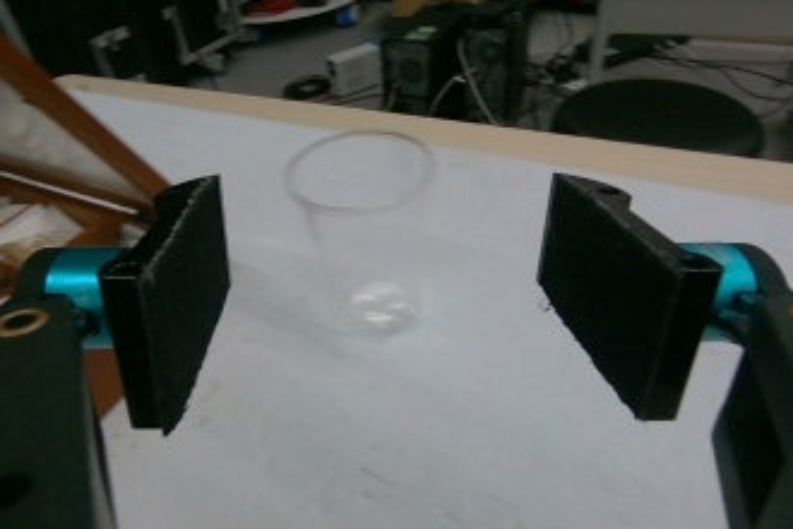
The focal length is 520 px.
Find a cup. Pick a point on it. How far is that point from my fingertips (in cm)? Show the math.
Where the fingertips would meet: at (384, 270), depth ~ 11.2 cm
Cup: at (359, 174), depth ~ 27.1 cm
Ahead = object depth - fingertip depth = 27.1 - 11.2 = 15.9 cm
Right of the fingertips ~ -0.1 cm
Down from the fingertips ~ -4.0 cm
Total distance = sqrt(ahead**2 + right**2 + down**2) = sqrt(15.9**2 + (-0.1)**2 + (-4.0)**2) = 16.4 cm
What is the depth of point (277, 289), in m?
0.324
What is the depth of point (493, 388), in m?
0.251
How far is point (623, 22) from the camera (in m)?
1.548
